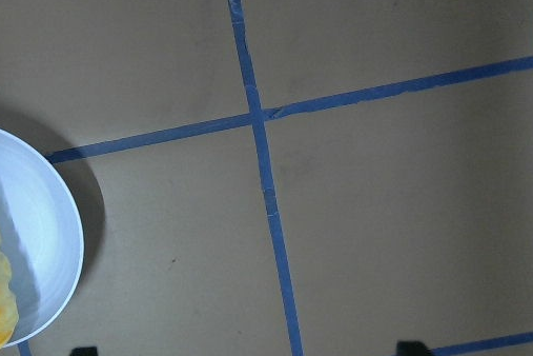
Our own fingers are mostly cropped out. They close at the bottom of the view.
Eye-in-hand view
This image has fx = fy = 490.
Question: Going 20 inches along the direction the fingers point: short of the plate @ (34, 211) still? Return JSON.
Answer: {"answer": false}

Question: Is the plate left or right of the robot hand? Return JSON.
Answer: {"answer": "left"}

